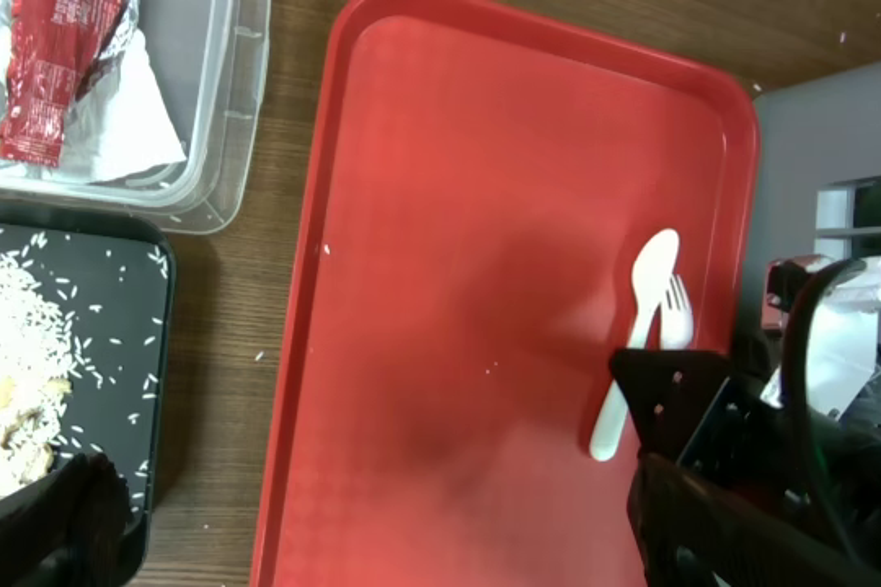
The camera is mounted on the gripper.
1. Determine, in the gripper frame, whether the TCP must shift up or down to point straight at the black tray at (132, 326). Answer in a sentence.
In the gripper's frame, the vertical direction toward the black tray at (132, 326) is down.
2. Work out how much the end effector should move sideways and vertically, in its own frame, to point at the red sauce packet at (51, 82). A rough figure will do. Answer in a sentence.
To line the gripper up with the red sauce packet at (51, 82) in its own frame, it should move 16 cm to the left and 5 cm up.
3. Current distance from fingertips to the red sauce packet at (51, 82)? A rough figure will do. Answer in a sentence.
The separation between the fingertips and the red sauce packet at (51, 82) measures 26 cm.
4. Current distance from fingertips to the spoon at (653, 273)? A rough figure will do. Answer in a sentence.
The separation between the fingertips and the spoon at (653, 273) measures 32 cm.
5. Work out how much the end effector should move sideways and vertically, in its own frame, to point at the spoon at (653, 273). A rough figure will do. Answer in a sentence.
The sideways and vertical offset from the gripper's axis to the spoon at (653, 273) is 18 cm to the right and 7 cm down.
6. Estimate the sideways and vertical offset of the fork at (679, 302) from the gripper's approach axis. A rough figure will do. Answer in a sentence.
The in-plane displacement from the gripper axis to the fork at (679, 302) amounts to 20 cm to the right and 9 cm down.
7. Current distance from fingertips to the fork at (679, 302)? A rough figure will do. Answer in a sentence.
The separation between the fingertips and the fork at (679, 302) measures 33 cm.
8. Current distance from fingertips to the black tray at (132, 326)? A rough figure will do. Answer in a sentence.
The separation between the fingertips and the black tray at (132, 326) measures 23 cm.
